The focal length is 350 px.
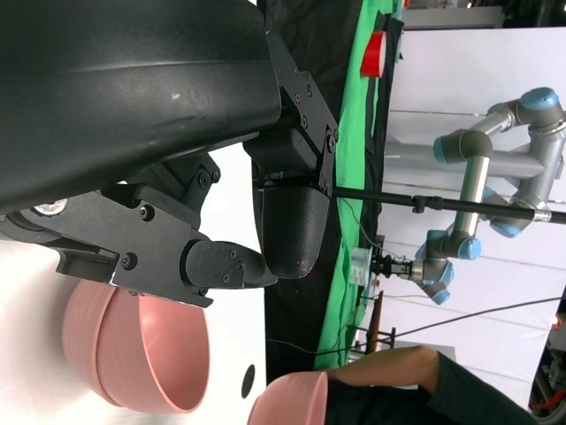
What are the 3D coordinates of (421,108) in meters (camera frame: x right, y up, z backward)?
(0.674, 0.525, -1.761)

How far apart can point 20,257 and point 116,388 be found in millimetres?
103

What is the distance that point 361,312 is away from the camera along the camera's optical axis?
4.427 feet

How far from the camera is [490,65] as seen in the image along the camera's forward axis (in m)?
1.608

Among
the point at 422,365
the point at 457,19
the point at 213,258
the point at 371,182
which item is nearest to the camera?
the point at 213,258

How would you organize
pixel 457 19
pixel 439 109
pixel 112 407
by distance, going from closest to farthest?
pixel 112 407 → pixel 439 109 → pixel 457 19

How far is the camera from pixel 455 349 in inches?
76.47

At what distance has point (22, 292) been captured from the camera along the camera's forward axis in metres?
0.224

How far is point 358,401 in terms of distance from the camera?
0.813 m

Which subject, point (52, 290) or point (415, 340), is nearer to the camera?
point (52, 290)

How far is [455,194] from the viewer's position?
1.848m

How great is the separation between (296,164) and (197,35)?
0.223 ft

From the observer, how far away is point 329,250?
0.884 m

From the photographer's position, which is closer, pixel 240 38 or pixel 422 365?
pixel 240 38

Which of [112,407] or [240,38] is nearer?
[240,38]

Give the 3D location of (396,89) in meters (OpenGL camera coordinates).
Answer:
(0.547, 0.617, -1.758)

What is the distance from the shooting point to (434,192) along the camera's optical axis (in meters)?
1.874

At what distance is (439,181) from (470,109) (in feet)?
1.241

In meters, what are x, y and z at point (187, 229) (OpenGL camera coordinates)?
(-0.032, -0.005, -0.110)

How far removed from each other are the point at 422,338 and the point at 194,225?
2.207m

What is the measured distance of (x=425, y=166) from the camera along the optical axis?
1.584 m

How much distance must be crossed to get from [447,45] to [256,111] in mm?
1874

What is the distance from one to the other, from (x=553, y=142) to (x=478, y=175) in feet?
1.395
